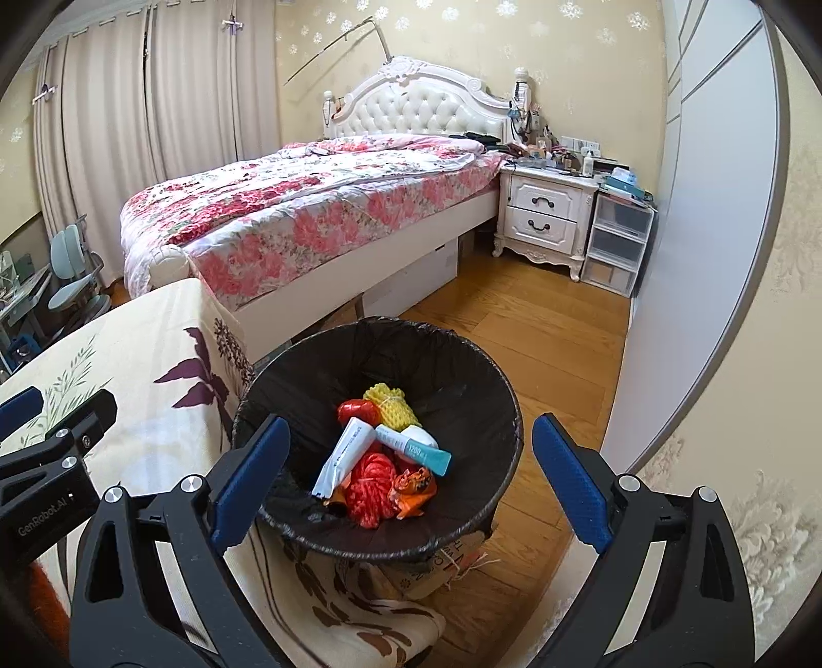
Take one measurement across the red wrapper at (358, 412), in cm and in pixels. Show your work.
Physical size ~ 4.7 cm
Edge pixels: (337, 412), (379, 413)
Apparent size = sqrt((379 - 337)**2 + (413 - 412)**2) = 42 px
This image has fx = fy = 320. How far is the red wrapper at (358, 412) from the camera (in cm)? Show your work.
Depth = focal length * physical size / apparent size = 320 * 4.7 / 42 = 35.8 cm
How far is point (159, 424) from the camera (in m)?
0.179
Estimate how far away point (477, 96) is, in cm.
165.0
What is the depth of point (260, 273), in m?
0.719
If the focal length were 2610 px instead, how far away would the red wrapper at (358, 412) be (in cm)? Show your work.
Depth = focal length * physical size / apparent size = 2610 * 4.7 / 42 = 292.1 cm
